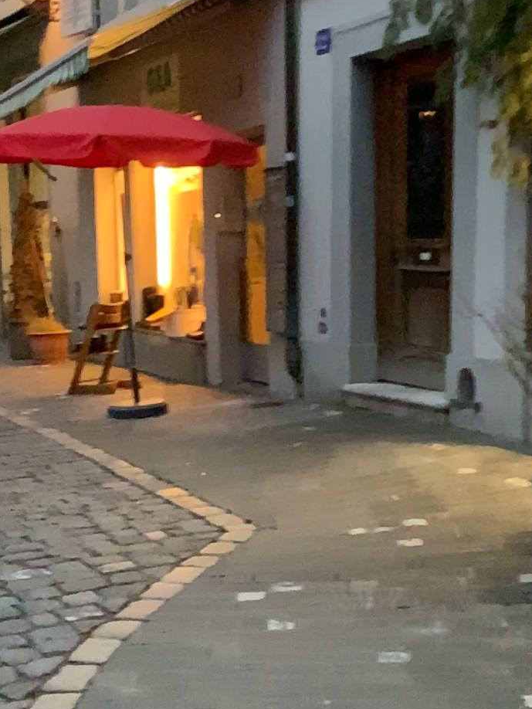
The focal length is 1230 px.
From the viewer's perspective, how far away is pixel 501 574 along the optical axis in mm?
4620

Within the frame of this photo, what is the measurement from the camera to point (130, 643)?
3966mm

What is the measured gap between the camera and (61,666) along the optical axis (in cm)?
378

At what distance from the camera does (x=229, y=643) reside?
3.92 meters
